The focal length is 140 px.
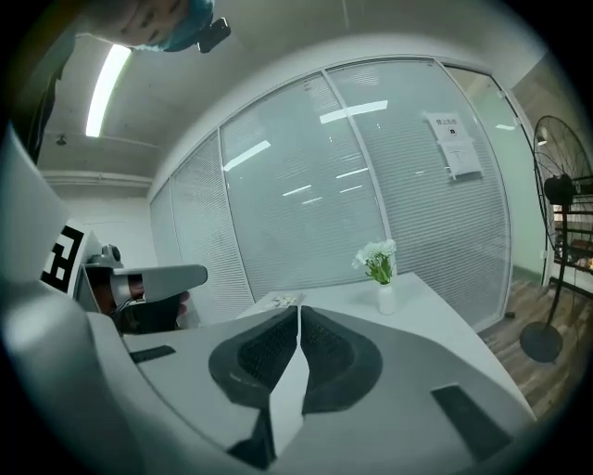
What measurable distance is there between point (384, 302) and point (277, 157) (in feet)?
3.445

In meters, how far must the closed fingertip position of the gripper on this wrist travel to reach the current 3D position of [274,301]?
0.736

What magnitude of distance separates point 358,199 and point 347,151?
31.3 centimetres

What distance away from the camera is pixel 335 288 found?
80.0cm

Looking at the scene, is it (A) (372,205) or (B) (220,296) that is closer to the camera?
(A) (372,205)

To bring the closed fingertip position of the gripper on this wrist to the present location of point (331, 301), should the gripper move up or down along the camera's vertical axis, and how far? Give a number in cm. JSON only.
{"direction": "down", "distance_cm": 27.0}

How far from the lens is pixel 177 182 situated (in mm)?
1378

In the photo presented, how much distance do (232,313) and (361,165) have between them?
1.642 metres

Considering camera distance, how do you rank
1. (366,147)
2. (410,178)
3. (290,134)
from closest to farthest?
(410,178), (366,147), (290,134)

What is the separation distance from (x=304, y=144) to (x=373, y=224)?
27.03 inches

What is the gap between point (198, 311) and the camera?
146.0 cm

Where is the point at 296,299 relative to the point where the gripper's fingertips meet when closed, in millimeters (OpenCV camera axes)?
(0, 280, 623)

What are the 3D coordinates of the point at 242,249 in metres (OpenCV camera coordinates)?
(-0.445, 0.088, 1.087)

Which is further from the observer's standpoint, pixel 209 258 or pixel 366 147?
pixel 209 258

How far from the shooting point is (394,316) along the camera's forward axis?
0.409 m

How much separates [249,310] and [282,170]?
94.2cm

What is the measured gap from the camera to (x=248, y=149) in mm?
988

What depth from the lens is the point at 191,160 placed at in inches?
49.48

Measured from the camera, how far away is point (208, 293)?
1.325 meters

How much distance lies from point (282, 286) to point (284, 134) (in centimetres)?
110.9

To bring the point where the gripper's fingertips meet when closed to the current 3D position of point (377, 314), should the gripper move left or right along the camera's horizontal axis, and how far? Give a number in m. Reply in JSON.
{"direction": "right", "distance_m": 0.317}

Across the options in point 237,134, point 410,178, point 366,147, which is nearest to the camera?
point 410,178

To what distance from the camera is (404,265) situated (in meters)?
0.716

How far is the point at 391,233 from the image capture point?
28.72 inches

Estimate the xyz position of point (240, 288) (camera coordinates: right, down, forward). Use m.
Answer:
(-0.497, 0.435, 1.137)

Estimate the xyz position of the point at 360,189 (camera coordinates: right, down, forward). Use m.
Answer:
(0.376, -0.287, 0.762)

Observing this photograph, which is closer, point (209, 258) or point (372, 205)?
point (372, 205)
